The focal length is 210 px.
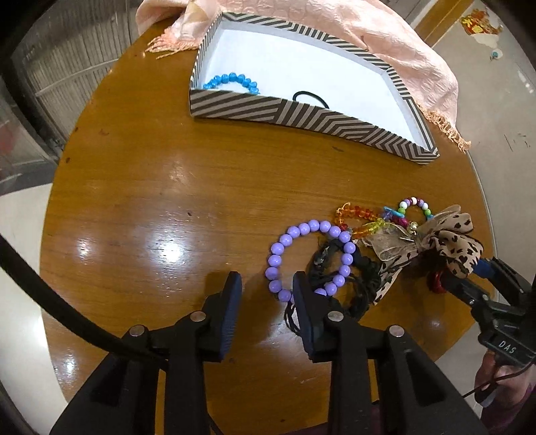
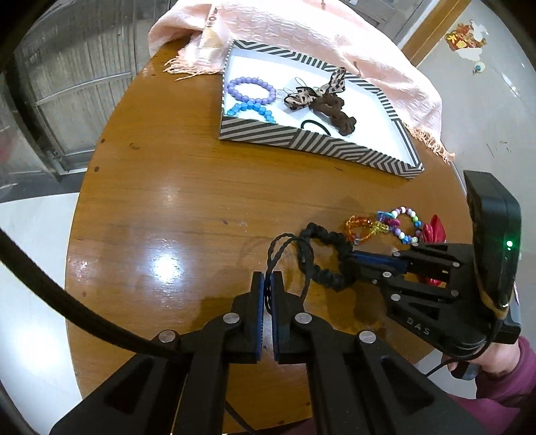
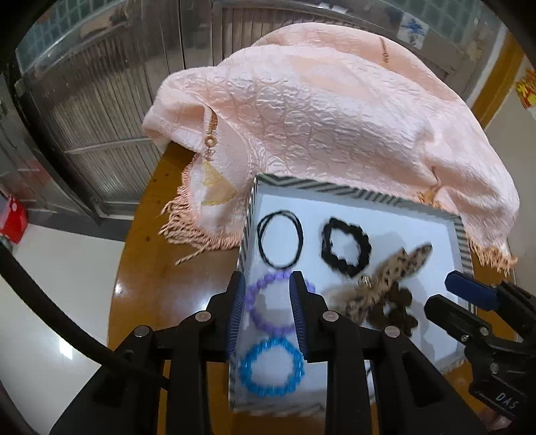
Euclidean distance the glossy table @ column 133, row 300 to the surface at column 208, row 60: 20.1in.
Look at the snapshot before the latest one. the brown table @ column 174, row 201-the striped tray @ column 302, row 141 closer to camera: The brown table.
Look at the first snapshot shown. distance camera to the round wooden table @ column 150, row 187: 5.6in.
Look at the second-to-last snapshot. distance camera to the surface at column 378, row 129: 12.5in.
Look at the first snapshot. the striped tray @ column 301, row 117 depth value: 6.7in.
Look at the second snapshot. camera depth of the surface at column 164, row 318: 5.3in.
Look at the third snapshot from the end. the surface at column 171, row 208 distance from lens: 5.6in.
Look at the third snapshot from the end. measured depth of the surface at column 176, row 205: 5.7in.
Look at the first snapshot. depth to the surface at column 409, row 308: 6.9in.
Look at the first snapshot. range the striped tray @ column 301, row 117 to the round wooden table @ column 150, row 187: 5.7in.
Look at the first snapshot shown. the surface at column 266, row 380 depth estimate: 5.0in.
